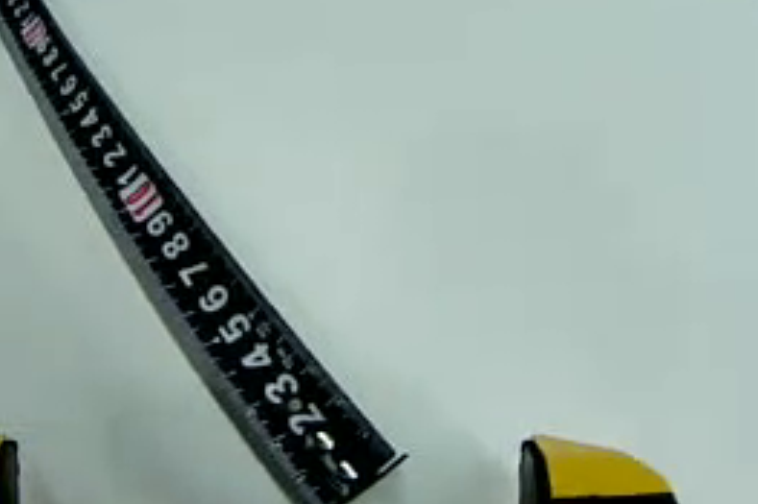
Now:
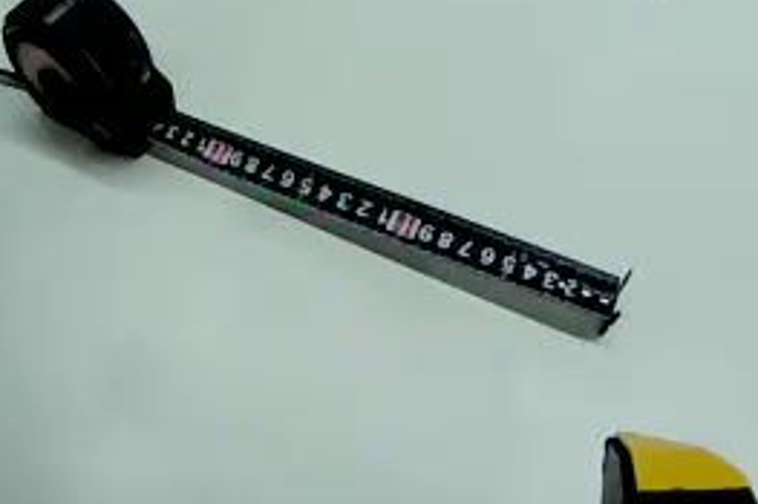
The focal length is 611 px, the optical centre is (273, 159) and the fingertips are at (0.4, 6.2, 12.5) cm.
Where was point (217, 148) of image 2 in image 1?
[36, 27]
